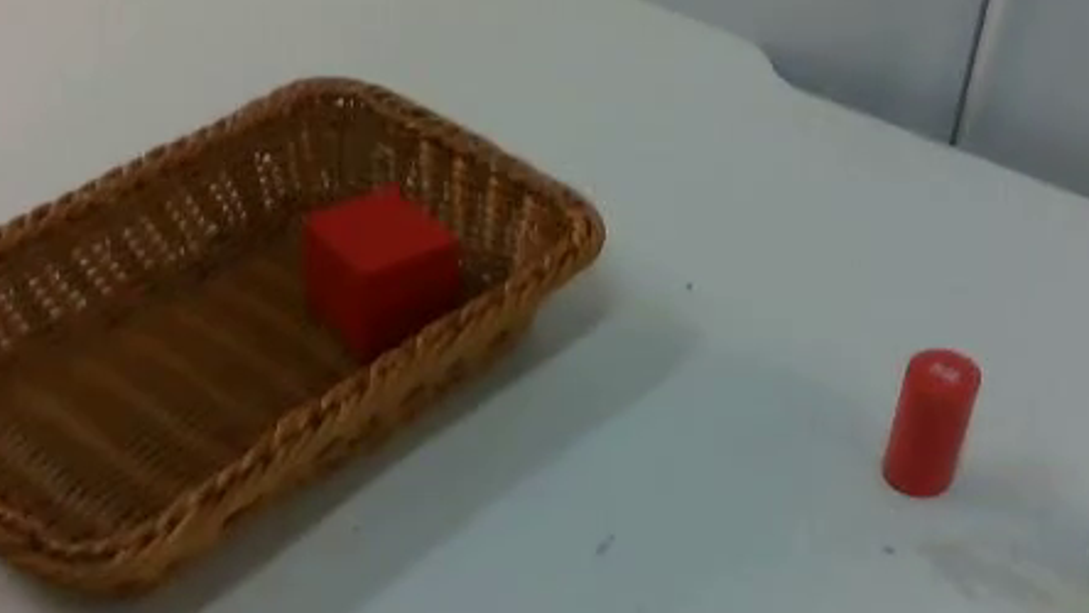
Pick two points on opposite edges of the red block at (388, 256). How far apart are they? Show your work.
Actual size ~ 6.8 cm
Edge pixels: (313, 306), (440, 223)
Apparent size = sqrt((440 - 313)**2 + (306 - 223)**2) = 152 px
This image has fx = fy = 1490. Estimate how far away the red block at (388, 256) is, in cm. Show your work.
Depth = focal length * actual size / apparent size = 1490 * 6.8 / 152 = 66.7 cm
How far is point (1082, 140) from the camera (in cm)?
79.9
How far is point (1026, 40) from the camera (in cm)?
78.6
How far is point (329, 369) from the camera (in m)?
0.647
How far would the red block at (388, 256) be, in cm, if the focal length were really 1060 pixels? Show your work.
Depth = focal length * actual size / apparent size = 1060 * 6.8 / 152 = 47.4 cm
